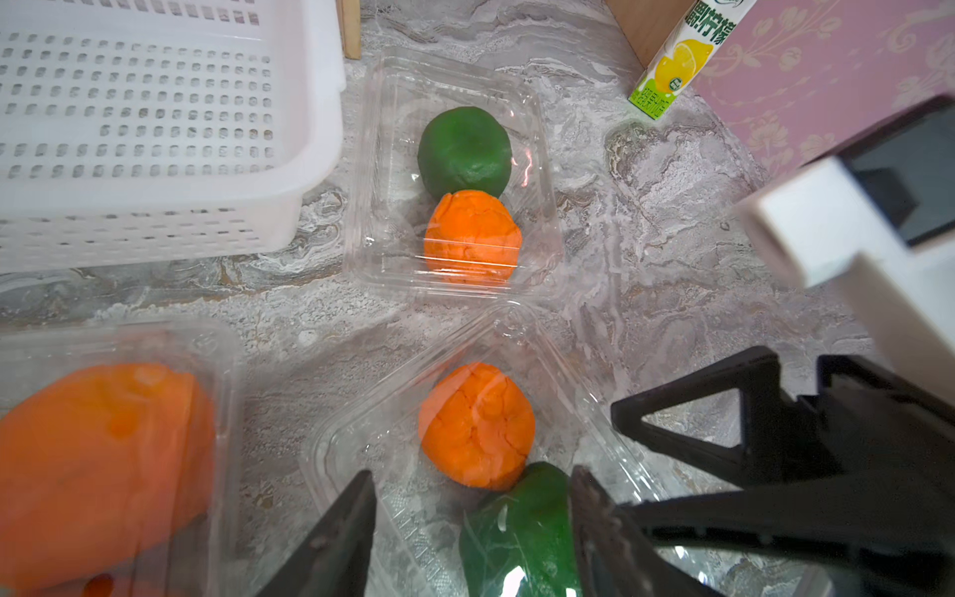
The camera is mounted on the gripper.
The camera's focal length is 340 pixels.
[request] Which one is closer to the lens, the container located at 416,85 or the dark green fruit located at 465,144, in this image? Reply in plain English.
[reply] the dark green fruit
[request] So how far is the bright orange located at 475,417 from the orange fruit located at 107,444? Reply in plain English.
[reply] It's about 5.6 inches.
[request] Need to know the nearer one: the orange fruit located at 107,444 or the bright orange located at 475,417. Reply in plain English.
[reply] It looks like the orange fruit is nearer.
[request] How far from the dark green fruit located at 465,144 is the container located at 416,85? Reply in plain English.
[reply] It comes to 5.4 inches.
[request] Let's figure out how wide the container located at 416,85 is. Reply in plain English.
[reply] About 7.0 inches across.
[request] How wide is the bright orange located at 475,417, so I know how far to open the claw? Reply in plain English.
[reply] That'd be about 2.4 inches.
